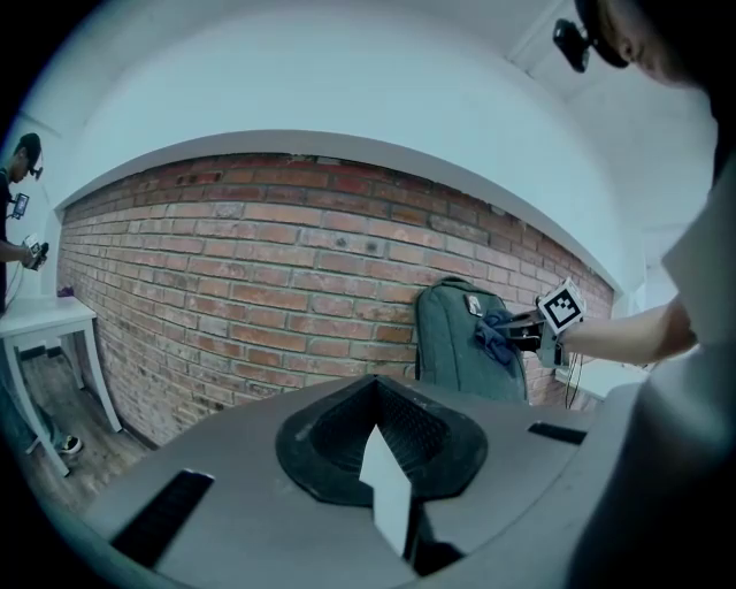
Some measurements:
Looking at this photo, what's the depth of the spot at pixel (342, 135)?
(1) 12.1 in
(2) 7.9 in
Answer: (1)
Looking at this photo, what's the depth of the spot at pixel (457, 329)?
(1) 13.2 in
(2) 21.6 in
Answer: (1)
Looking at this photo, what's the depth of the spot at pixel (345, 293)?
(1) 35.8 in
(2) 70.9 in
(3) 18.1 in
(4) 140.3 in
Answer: (3)
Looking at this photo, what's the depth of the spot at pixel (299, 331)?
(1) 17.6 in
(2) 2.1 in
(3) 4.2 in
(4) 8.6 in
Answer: (1)
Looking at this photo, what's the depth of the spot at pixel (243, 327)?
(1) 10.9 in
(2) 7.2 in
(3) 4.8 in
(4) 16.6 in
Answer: (4)
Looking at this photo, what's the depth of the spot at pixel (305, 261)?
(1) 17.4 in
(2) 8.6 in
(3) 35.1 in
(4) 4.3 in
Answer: (1)
